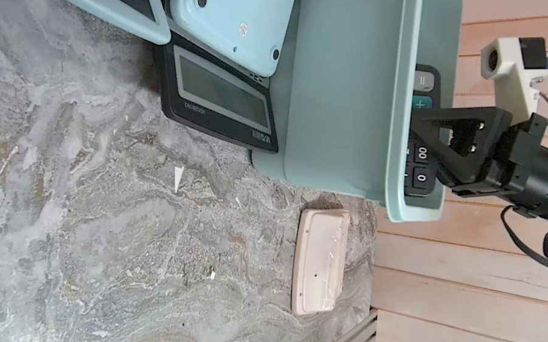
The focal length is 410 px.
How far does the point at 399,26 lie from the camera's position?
0.295 meters

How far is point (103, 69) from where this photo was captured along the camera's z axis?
24.0 cm

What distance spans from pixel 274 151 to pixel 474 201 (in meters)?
0.530

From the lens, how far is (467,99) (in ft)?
2.479

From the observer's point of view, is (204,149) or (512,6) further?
(512,6)

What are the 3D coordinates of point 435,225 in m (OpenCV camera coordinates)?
(0.297, 0.095, 0.765)

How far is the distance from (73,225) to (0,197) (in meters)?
0.043

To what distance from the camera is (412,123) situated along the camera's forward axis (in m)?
0.371

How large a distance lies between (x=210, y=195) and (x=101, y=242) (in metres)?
0.103

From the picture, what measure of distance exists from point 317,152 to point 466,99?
1.781ft

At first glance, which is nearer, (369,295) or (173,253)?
(173,253)

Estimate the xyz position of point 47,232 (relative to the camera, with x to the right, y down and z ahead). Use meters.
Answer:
(-0.123, 0.032, 0.218)

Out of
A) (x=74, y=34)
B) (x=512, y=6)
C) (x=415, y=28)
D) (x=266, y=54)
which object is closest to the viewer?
(x=74, y=34)

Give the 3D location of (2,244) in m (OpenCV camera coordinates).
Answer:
(-0.135, 0.034, 0.199)

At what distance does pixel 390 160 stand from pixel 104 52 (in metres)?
0.198

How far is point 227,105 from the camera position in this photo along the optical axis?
0.290 meters

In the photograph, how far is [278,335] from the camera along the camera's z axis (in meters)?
0.454

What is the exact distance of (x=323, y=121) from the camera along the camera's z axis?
328mm

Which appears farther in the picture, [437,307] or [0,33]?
[437,307]

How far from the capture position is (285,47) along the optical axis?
35.5 cm

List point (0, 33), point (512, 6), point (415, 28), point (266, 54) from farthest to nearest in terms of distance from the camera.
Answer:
point (512, 6)
point (266, 54)
point (415, 28)
point (0, 33)

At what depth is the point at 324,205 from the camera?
53.3 centimetres

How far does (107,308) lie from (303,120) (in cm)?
19.5
